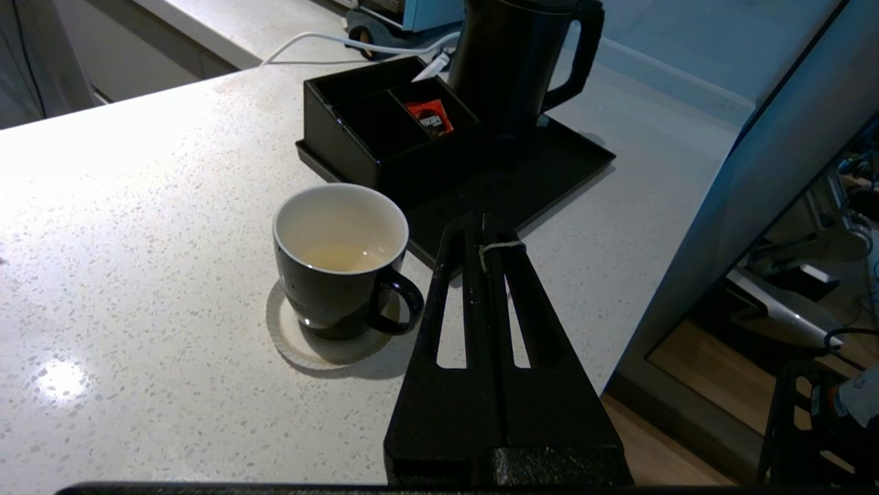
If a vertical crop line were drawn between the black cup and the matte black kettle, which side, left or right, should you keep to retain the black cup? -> Left
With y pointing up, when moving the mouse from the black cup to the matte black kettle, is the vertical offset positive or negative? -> Positive
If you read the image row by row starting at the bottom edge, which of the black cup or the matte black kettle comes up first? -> The black cup
